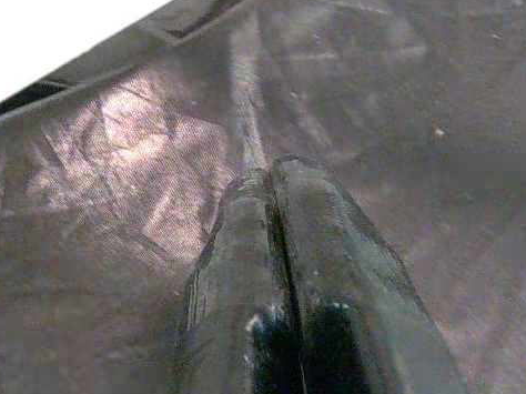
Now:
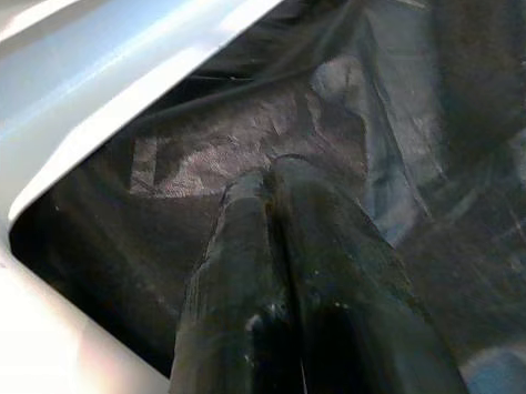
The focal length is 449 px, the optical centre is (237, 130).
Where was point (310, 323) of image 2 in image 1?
on the gripper
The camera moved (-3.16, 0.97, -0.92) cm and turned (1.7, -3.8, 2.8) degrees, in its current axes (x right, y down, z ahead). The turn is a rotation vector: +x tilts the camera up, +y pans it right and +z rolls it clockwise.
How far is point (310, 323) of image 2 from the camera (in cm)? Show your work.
Same point in image 1: it moves with the camera, so can't triangulate
Estimated depth ~ 5.9 cm
